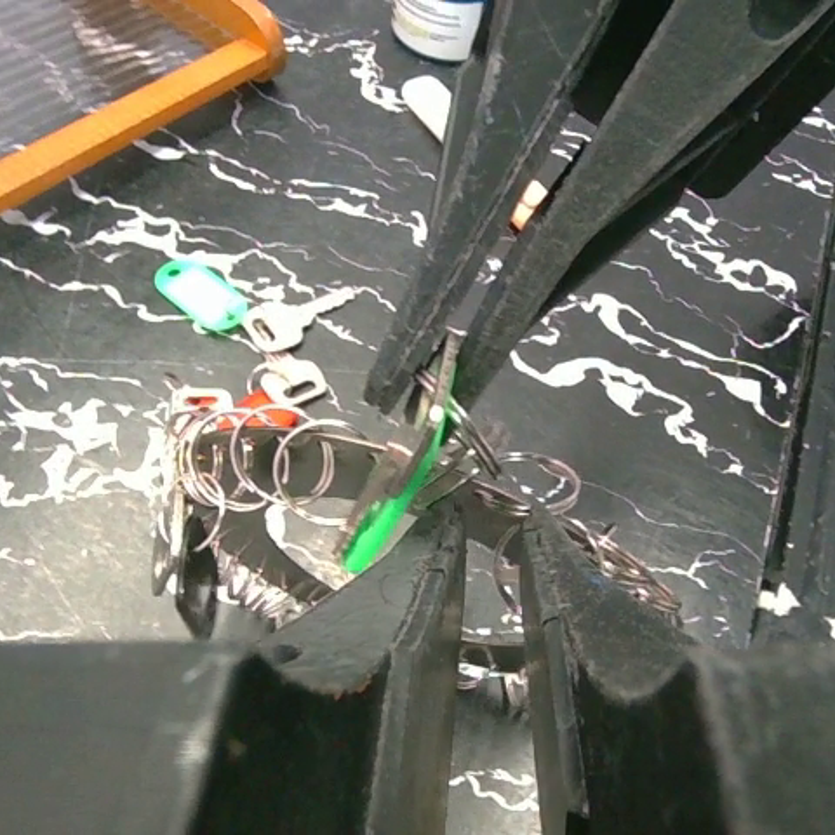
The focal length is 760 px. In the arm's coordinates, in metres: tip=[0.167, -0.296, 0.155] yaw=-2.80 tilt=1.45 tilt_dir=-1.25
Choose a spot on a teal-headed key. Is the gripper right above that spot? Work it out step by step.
Teal-headed key: at (193, 287)
Where the gripper would land: (424, 685)
Gap right in the image ≈ -0.112 m
Gap up in the image ≈ 0.163 m
Image right, in the arm's axes = (cos(yaw), sin(yaw)) = (cos(-2.80), sin(-2.80)) = (-0.942, -0.335)
Image up, in the arm's axes = (-sin(yaw), cos(yaw)) = (0.335, -0.942)
Move = gap right · image right + gap up · image up = -0.112 · (-0.942, -0.335) + 0.163 · (0.335, -0.942) = (0.160, -0.116) m
New position = tip + move = (0.167, -0.296) + (0.160, -0.116) = (0.327, -0.412) m
Length of the move = √(0.160² + (-0.116)²) = 0.198 m
Lined up (within 0.02 m)? 0.198 ≥ 0.02, so no
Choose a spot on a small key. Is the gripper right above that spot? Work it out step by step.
Small key: at (277, 322)
Where the gripper would land: (424, 685)
Gap right in the image ≈ -0.073 m
Gap up in the image ≈ 0.149 m
Image right, in the arm's axes = (cos(yaw), sin(yaw)) = (cos(-2.80), sin(-2.80)) = (-0.942, -0.335)
Image up, in the arm's axes = (-sin(yaw), cos(yaw)) = (0.335, -0.942)
Move = gap right · image right + gap up · image up = -0.073 · (-0.942, -0.335) + 0.149 · (0.335, -0.942) = (0.119, -0.116) m
New position = tip + move = (0.167, -0.296) + (0.119, -0.116) = (0.286, -0.412) m
Length of the move = √(0.119² + (-0.116)²) = 0.166 m
Lined up (within 0.02 m)? 0.166 ≥ 0.02, so no
